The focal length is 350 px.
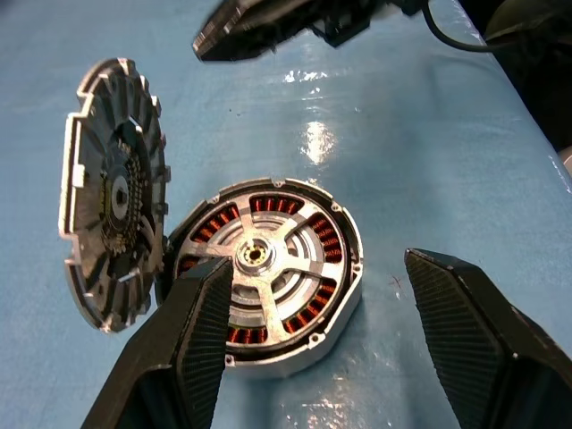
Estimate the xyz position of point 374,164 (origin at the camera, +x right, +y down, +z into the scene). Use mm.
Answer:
(53, -33, 215)

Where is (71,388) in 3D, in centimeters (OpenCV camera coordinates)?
(-10.1, 8.1, 16.4)

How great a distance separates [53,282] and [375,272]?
0.179 metres

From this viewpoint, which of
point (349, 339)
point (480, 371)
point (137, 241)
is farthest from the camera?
point (349, 339)

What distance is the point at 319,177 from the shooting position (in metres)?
0.215

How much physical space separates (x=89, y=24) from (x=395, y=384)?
0.452 metres

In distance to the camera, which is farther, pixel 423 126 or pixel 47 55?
pixel 47 55

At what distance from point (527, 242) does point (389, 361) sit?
95 mm

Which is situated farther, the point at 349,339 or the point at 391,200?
the point at 391,200

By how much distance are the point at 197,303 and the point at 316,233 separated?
0.287 ft

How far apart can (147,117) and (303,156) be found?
11.3 cm

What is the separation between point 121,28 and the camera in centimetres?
36.6

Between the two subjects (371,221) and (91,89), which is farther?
(371,221)

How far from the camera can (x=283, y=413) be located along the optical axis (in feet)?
0.482

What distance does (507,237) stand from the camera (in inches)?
7.04

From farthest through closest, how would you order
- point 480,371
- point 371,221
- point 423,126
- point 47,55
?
point 47,55 > point 423,126 > point 371,221 > point 480,371

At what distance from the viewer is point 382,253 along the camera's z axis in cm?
18.1

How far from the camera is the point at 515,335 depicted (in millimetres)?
65

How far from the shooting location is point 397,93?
0.249m

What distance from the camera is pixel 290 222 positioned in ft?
0.524

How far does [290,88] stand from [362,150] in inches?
3.33

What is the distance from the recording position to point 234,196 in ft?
0.565

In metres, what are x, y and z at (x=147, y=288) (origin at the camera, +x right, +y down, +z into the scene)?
(-0.052, 0.027, 0.131)
